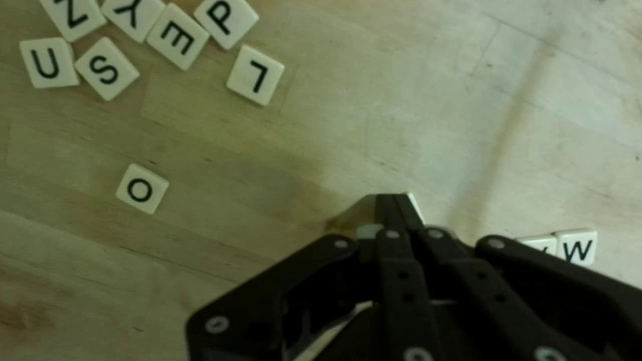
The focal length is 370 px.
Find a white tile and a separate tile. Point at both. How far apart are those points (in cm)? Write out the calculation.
White tile: at (257, 70), depth ≈ 15.1 cm
Separate tile: at (226, 16), depth ≈ 14.4 cm
Gap in the image plane ≈ 2.2 cm
Depth gap = 15.1 - 14.4 = 0.7 cm
Total distance = √(gap in the image plane² + depth gap²) = √(2.2² + 0.7²) = 2.3 cm
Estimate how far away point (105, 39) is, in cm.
14.7
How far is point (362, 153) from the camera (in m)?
0.17
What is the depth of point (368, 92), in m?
0.16
